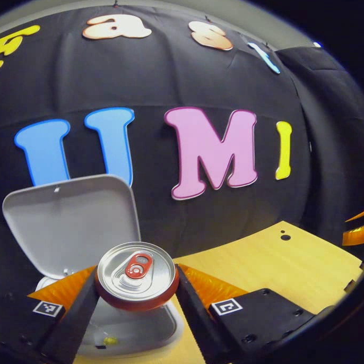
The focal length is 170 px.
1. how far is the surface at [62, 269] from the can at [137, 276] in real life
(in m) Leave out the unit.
0.228
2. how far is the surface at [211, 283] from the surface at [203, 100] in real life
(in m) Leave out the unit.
0.525
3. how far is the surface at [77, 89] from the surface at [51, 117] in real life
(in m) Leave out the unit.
0.112
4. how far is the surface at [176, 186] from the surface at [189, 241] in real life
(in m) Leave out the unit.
0.282
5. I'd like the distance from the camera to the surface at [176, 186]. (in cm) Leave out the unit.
51.5
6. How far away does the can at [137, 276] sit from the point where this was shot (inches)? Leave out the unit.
4.0
